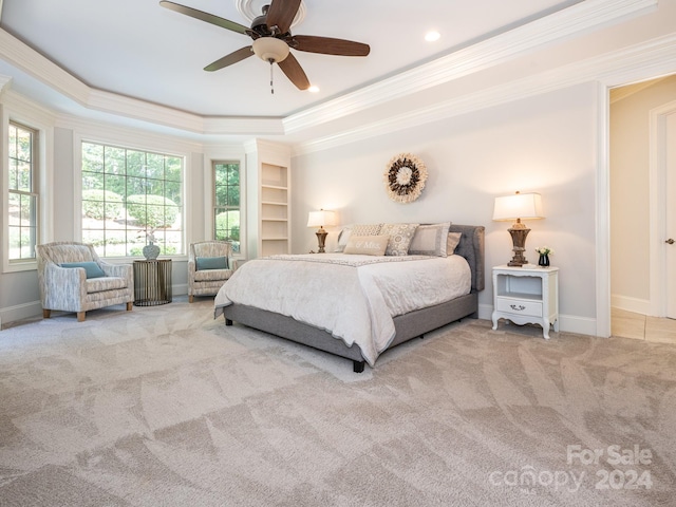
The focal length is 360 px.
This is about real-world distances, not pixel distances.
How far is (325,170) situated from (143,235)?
309 cm

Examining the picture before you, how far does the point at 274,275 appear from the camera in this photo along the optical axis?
3234 mm

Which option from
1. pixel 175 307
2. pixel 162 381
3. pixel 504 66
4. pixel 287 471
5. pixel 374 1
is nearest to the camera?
pixel 287 471

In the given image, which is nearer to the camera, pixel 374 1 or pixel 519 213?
pixel 374 1

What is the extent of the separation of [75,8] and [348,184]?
142 inches

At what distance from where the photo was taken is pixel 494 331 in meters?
3.54

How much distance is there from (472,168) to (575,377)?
2581 mm

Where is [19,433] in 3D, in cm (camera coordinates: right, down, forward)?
(-149, 84, 169)

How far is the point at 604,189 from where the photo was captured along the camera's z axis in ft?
10.8

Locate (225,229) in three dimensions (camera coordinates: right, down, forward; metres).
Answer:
(-1.98, -0.42, 6.38)

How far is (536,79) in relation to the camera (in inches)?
144

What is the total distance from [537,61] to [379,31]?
1.48 m

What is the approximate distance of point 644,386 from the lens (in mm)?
2191

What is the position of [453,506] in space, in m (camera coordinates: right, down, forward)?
(0.39, 0.86, 1.23)

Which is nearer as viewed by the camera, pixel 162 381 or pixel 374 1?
pixel 162 381

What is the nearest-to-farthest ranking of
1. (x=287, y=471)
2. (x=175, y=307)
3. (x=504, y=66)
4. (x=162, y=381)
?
(x=287, y=471) < (x=162, y=381) < (x=504, y=66) < (x=175, y=307)

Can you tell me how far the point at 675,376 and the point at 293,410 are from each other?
2.45 m

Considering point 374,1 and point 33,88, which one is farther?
point 33,88

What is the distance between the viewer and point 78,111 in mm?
4637

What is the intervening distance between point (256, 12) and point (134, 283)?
3.97m

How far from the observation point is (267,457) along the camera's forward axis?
4.94ft

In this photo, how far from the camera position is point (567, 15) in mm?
2846

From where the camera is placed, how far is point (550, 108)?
361 centimetres
